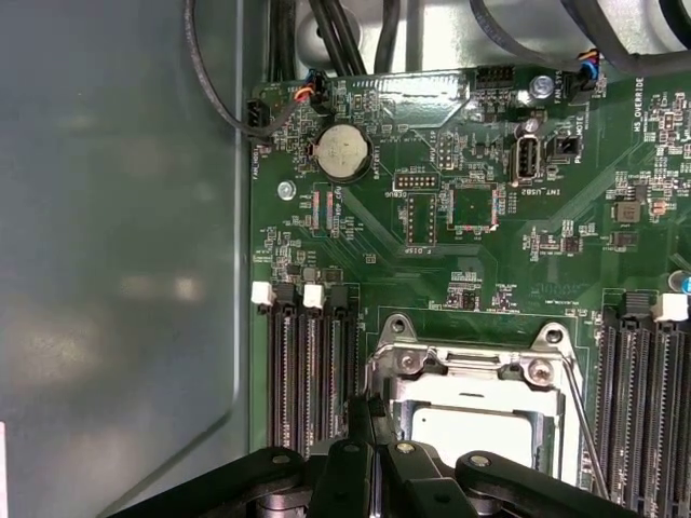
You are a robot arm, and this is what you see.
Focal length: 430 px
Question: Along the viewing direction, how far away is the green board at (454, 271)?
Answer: 0.159 m

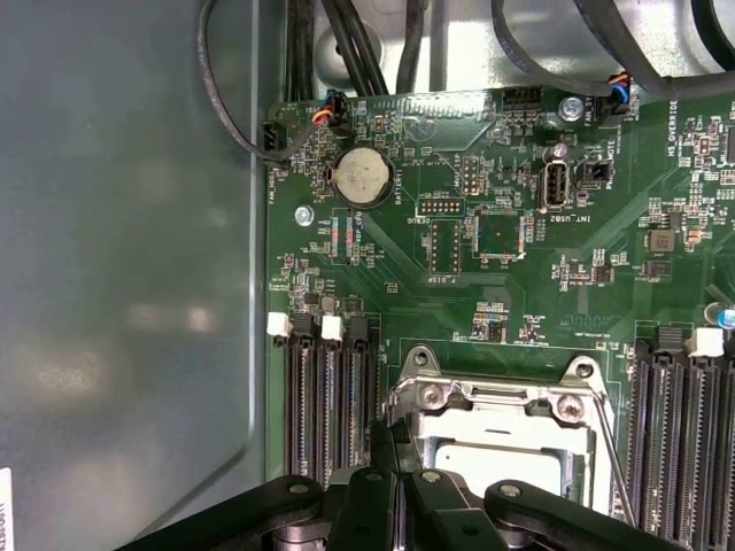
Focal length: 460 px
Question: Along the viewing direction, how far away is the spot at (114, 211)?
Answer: 0.110 m

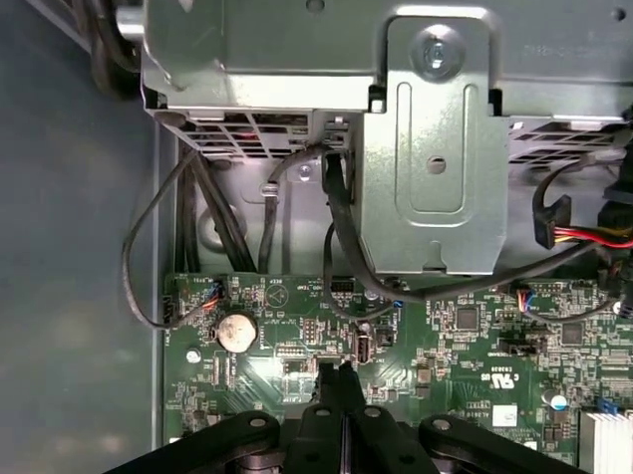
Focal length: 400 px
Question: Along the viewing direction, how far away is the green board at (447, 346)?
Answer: 0.212 m

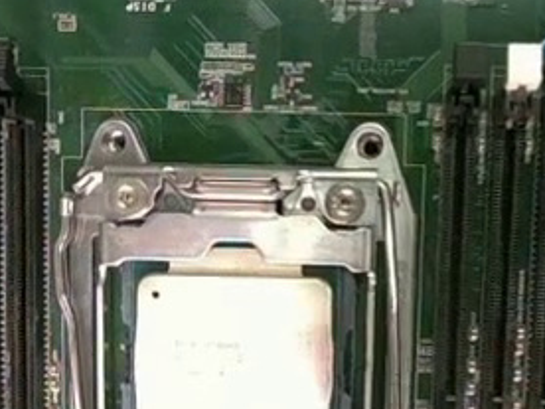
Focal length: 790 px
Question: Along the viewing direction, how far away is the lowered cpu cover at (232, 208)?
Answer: 0.167 m

